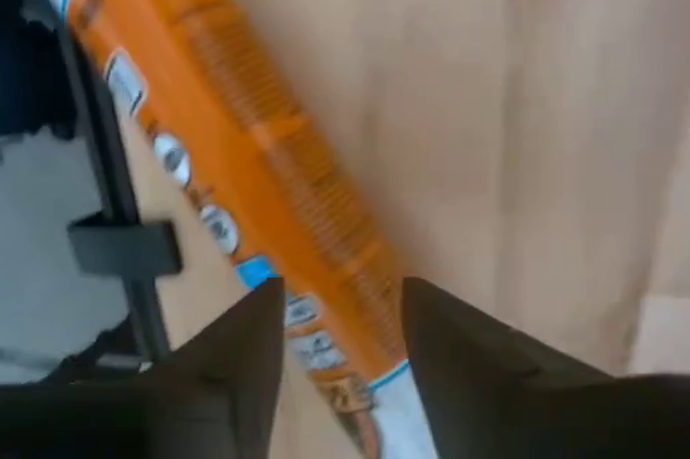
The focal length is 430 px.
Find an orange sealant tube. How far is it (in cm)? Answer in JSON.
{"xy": [166, 36], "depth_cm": 11.4}
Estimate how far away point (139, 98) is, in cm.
11.8
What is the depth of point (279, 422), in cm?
21.5
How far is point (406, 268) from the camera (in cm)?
16.3
